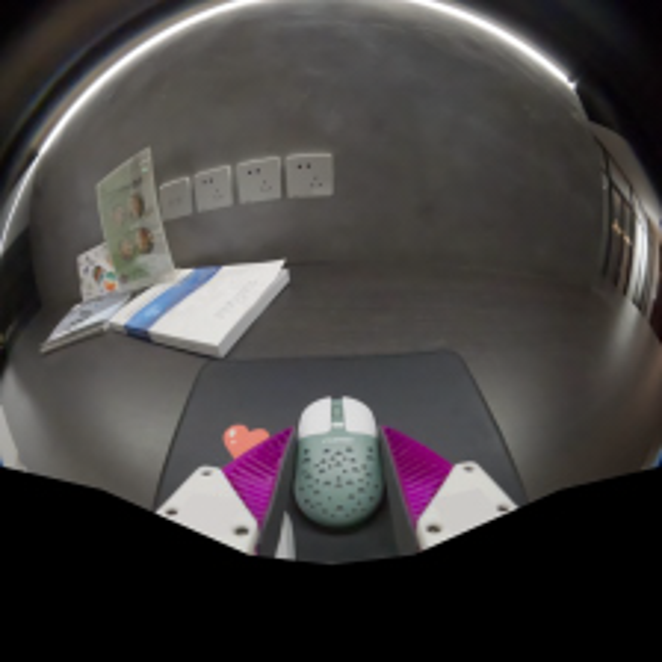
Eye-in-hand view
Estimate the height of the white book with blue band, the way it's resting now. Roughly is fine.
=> Its top is 4 cm up.
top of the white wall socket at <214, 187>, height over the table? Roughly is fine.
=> It reaches 23 cm.
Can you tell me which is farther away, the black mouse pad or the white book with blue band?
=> I'd go with the white book with blue band.
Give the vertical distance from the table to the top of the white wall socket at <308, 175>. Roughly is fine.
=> It reaches 23 cm.
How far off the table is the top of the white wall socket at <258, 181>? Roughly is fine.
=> It reaches 23 cm.
